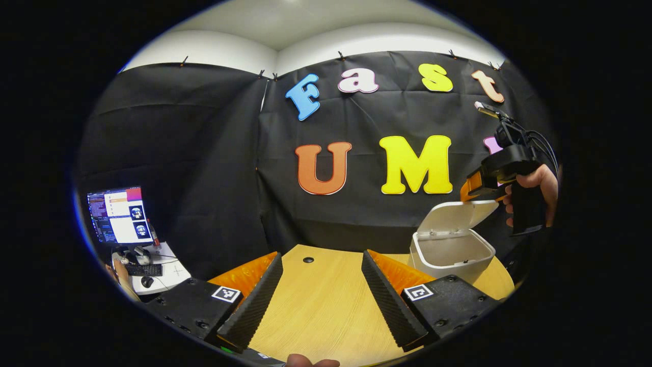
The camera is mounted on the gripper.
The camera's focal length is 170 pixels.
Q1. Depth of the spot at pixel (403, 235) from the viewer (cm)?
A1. 71.7

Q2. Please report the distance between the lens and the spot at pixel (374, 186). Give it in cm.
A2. 73.8

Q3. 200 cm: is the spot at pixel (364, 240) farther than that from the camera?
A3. no

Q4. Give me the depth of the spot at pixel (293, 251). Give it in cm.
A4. 81.7

